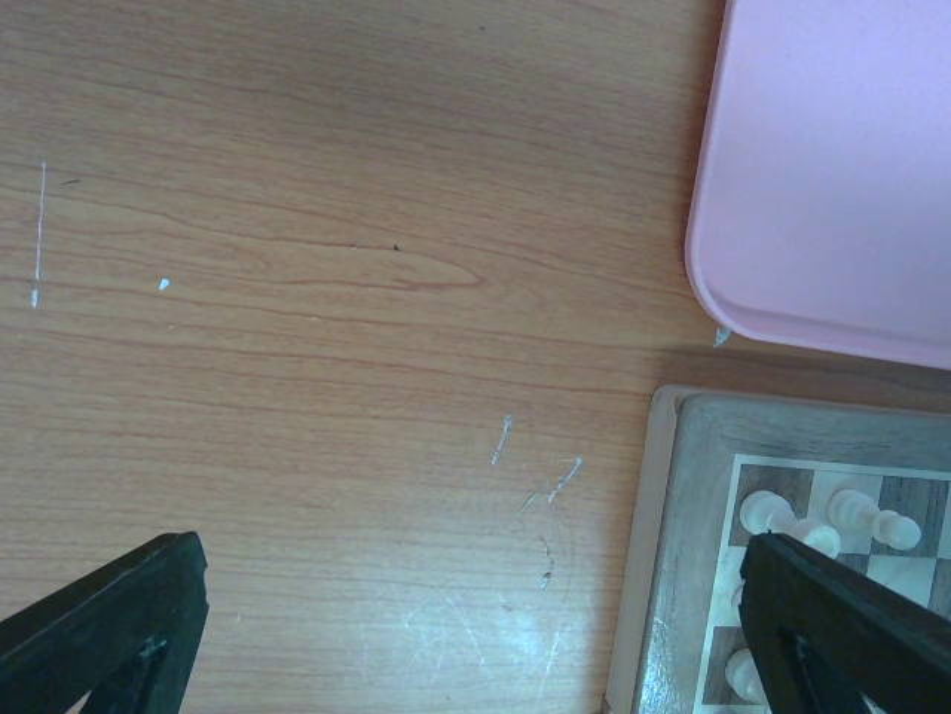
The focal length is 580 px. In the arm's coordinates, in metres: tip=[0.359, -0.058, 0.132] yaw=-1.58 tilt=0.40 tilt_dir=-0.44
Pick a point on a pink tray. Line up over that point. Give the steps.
Pink tray: pixel (820, 229)
Where the gripper would land: (417, 431)
Gap right in the image ≈ 0.159 m
Gap up in the image ≈ 0.076 m
Image right, in the arm's axes = (cos(yaw), sin(yaw)) = (cos(-1.58), sin(-1.58)) = (-0.009, -1.000)
Image up, in the arm's axes = (-sin(yaw), cos(yaw)) = (1.000, -0.009)
Move = gap right × image right + gap up × image up = 0.159 × (-0.009, -1.000) + 0.076 × (1.000, -0.009) = (0.075, -0.160) m
Goal = tip + move = (0.359, -0.058) + (0.075, -0.160) = (0.434, -0.218) m
Length of the move = √(0.075² + (-0.160)²) = 0.177 m
Lined up already (within 0.02 m)? 0.177 ≥ 0.02, so no
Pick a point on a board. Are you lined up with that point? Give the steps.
Board: pixel (718, 446)
Where the gripper would land: (417, 431)
Gap right in the image ≈ 0.104 m
Gap up in the image ≈ -0.004 m
Image right, in the arm's axes = (cos(yaw), sin(yaw)) = (cos(-1.58), sin(-1.58)) = (-0.009, -1.000)
Image up, in the arm's axes = (-sin(yaw), cos(yaw)) = (1.000, -0.009)
Move = gap right × image right + gap up × image up = 0.104 × (-0.009, -1.000) + (-0.004) × (1.000, -0.009) = (-0.005, -0.104) m
Goal = tip + move = (0.359, -0.058) + (-0.005, -0.104) = (0.354, -0.162) m
Length of the move = √((-0.005)² + (-0.104)²) = 0.104 m
Lined up (within 0.02 m)? 0.104 ≥ 0.02, so no
